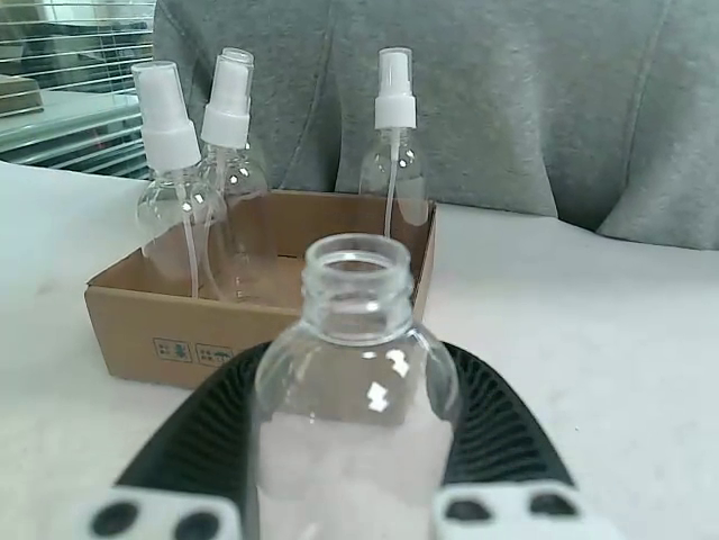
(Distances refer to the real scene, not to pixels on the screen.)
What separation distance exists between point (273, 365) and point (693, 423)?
0.784 ft

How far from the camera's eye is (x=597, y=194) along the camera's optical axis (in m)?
0.471

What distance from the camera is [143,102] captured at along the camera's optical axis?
0.751 feet

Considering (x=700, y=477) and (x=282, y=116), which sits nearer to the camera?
(x=700, y=477)

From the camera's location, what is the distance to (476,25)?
402 mm

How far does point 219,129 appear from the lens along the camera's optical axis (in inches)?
11.21

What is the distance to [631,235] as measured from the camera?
1.496ft

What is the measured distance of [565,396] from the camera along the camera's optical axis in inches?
10.78

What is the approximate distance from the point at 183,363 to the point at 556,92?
0.351 m

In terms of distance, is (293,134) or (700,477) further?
(293,134)

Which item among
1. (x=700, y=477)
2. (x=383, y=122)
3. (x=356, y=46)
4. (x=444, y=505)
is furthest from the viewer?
(x=356, y=46)

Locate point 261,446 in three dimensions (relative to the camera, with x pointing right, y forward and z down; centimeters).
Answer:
(-2.2, 10.4, 3.6)

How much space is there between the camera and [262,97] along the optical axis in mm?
508

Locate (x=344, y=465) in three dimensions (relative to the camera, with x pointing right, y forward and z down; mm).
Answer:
(-5, 104, 40)

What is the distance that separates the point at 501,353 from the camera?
0.307m

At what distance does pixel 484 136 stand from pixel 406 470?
1.304 feet

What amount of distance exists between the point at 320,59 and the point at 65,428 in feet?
1.196

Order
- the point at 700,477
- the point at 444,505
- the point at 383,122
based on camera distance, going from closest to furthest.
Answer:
1. the point at 444,505
2. the point at 700,477
3. the point at 383,122

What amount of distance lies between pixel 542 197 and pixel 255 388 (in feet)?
1.426

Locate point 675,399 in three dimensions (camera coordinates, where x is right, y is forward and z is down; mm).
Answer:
(163, 270, 69)

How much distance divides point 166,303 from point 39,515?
99 millimetres

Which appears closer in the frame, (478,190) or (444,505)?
(444,505)

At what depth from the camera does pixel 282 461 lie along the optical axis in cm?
10.4
